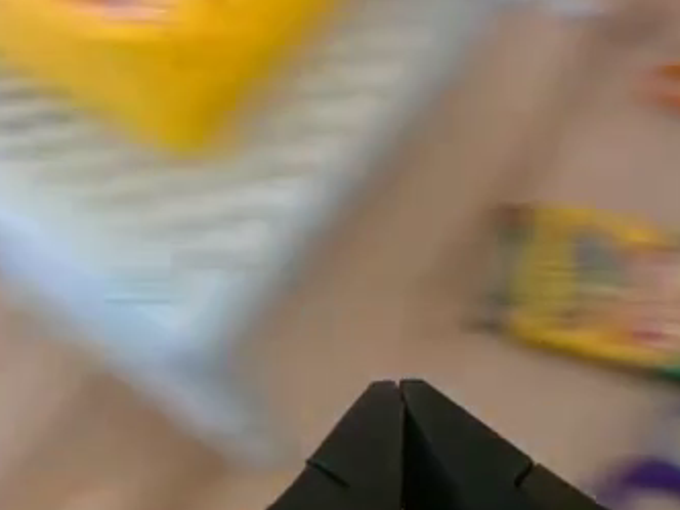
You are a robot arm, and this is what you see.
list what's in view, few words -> black gripper, pale ridged tray or rack, yellow item on it, yellow multicoloured packet, purple object, orange object, tan surface
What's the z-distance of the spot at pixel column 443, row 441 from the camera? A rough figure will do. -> Looking through the camera, the spot at pixel column 443, row 441 is about 0.08 meters away.
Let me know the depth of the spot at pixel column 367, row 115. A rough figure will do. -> The distance between the camera and the spot at pixel column 367, row 115 comes out to 0.18 meters.
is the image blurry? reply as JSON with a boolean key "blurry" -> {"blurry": true}
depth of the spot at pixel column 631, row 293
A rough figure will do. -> The distance between the camera and the spot at pixel column 631, row 293 comes out to 0.29 meters.
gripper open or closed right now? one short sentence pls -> The gripper looks closed.
